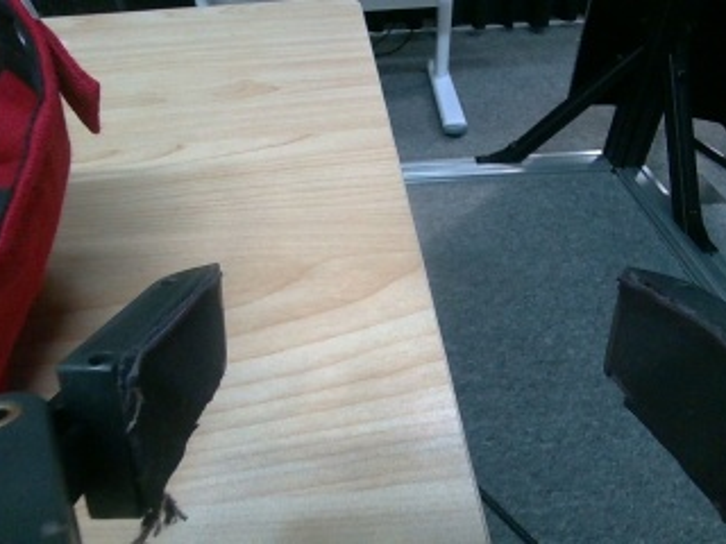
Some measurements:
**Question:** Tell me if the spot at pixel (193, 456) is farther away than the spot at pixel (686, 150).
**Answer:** No.

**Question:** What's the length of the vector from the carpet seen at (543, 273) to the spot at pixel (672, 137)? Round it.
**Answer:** 43 centimeters.

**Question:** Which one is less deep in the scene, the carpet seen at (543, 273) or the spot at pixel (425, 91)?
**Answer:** The carpet seen at (543, 273).

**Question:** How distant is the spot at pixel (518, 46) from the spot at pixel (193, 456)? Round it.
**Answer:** 212 centimeters.

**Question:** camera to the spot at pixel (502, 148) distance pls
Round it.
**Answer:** 137 centimeters.

